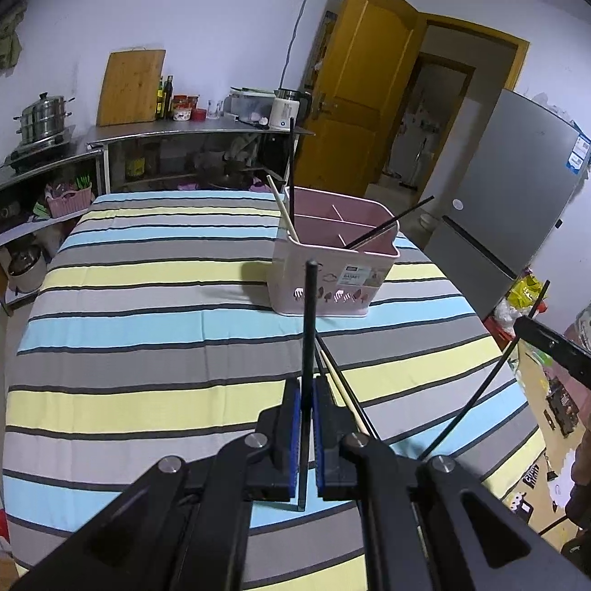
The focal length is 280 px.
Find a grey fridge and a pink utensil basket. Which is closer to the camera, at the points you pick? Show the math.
Grey fridge: pixel (524, 173), depth ≈ 80.2 cm
Pink utensil basket: pixel (329, 226), depth ≈ 33.5 cm
Depths: 33.5 < 80.2
Closer to the camera: pink utensil basket
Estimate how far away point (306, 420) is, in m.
0.11
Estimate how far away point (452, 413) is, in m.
0.32
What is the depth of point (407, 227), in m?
2.54
